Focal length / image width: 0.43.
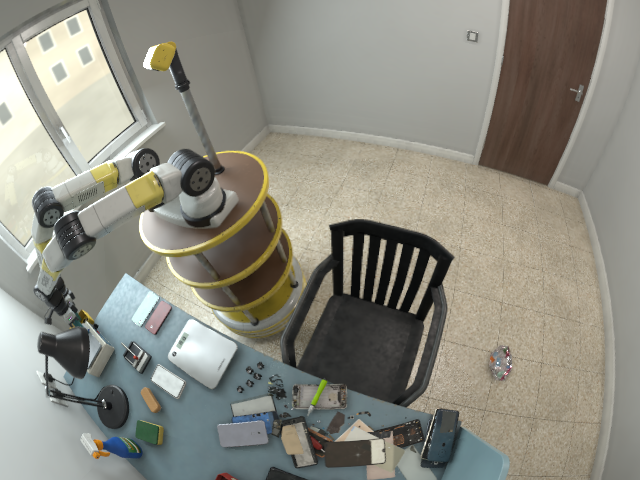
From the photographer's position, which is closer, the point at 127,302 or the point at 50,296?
the point at 50,296

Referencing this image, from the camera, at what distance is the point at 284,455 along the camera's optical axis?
57.2 cm

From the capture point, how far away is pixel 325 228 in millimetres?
1992

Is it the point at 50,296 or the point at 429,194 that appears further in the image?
the point at 429,194

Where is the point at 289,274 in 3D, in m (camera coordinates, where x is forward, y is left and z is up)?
(1.389, 0.156, -0.176)

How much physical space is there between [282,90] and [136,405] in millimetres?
2809

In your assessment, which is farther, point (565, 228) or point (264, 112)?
point (264, 112)

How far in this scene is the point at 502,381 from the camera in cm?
115.3

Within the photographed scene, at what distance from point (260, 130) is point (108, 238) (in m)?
1.982

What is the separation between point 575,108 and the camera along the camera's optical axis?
4.416 ft

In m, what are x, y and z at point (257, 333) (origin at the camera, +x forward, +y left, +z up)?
(1.416, 0.342, -0.511)

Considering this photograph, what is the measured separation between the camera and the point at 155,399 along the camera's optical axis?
2.173 ft

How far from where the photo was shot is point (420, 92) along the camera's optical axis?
1.992 metres

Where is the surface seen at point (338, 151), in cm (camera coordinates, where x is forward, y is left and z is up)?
(258.4, -18.1, 86.5)

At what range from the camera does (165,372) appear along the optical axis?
0.735 m

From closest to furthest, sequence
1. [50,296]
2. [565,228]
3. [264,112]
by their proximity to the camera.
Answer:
[50,296], [565,228], [264,112]

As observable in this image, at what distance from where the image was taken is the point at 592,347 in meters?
1.082

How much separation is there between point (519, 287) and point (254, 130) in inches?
112.11

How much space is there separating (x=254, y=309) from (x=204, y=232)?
70.0 cm

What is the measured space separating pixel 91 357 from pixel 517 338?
2.127m

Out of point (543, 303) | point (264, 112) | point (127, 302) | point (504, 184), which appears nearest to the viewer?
point (127, 302)

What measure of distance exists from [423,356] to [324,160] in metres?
2.086

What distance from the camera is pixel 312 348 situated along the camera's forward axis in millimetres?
1041
